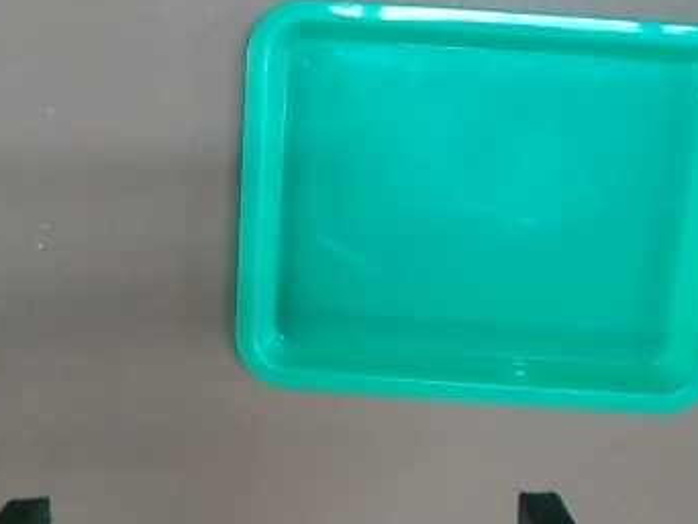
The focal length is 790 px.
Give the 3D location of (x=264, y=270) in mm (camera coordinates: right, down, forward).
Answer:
(-58, 5, 545)

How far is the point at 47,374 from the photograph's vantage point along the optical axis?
1.925 ft

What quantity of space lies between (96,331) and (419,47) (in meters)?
0.307

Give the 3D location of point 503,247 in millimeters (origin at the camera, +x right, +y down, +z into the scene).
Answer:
(108, -10, 556)

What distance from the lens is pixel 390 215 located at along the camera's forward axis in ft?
1.812

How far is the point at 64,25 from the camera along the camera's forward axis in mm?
523

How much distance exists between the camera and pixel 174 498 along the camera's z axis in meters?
0.610

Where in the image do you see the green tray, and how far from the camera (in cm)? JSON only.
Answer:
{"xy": [272, 341], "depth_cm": 56.3}

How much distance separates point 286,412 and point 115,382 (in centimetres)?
12.9

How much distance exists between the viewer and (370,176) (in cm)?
54.6

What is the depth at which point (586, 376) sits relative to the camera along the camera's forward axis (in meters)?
0.563

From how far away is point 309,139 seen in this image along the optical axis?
0.540 meters

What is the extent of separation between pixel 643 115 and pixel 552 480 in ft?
0.901

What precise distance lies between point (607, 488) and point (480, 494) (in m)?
0.094

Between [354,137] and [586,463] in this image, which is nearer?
[354,137]

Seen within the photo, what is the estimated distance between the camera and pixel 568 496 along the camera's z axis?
0.602 m
